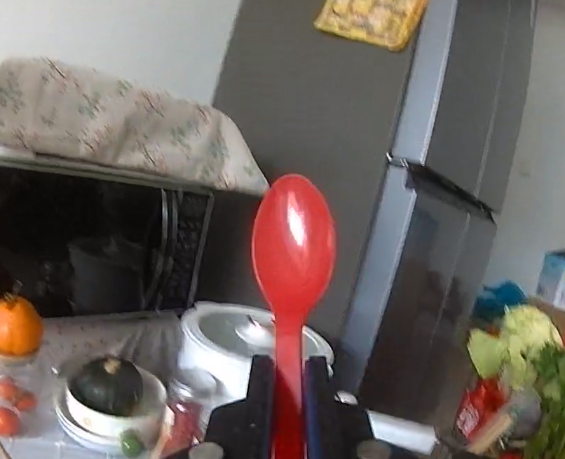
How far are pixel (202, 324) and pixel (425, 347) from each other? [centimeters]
68.1 centimetres
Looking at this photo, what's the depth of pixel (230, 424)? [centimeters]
8.5 centimetres
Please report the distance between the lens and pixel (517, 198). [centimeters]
269.1 centimetres
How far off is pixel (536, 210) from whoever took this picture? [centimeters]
259.7 centimetres
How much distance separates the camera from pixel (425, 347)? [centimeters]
106.4 centimetres
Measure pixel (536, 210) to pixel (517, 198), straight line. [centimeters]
16.3 centimetres
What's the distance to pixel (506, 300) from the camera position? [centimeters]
246.3 centimetres
